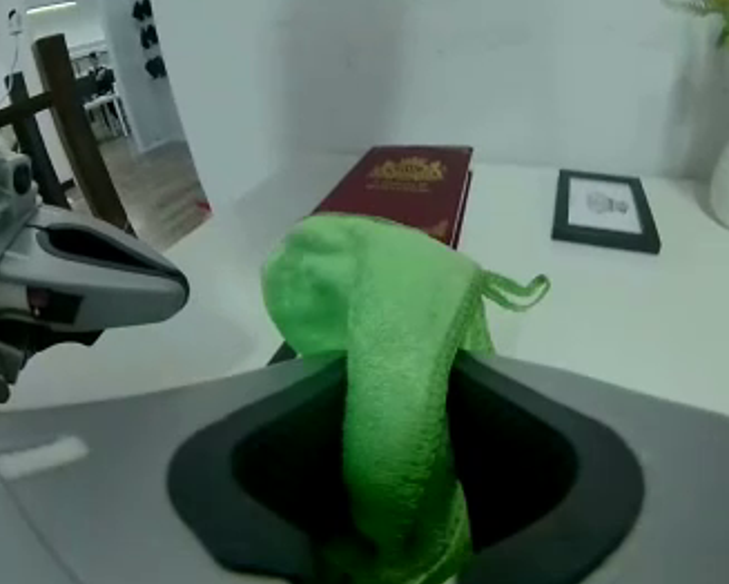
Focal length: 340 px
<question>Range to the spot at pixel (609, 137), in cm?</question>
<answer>It's about 36.0 cm away.</answer>
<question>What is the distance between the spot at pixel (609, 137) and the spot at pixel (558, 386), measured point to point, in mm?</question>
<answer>My estimate is 466 mm.</answer>
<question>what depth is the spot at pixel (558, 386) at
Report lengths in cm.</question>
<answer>The depth is 7.9 cm.</answer>
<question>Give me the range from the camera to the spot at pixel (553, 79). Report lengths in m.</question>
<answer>I'd estimate 0.345 m.</answer>
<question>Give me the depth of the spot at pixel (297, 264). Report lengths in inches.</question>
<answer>I'd say 5.2 in.</answer>
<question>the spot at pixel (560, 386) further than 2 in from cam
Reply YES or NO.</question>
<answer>YES.</answer>
